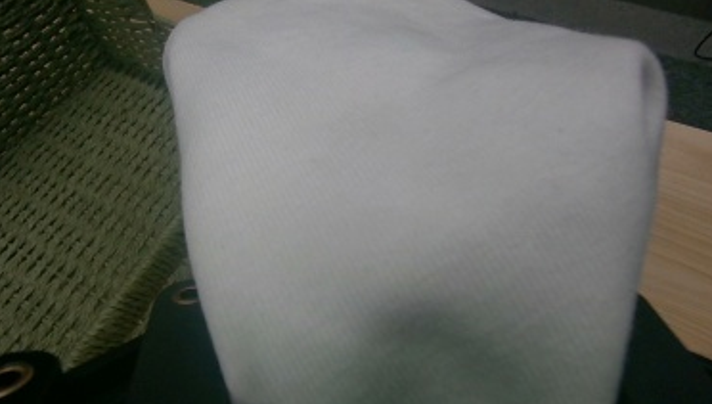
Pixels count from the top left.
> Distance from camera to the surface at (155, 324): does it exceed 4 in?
no
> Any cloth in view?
yes
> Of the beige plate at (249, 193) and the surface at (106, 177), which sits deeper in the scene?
can't see any beige plate
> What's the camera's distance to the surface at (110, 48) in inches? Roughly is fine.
15
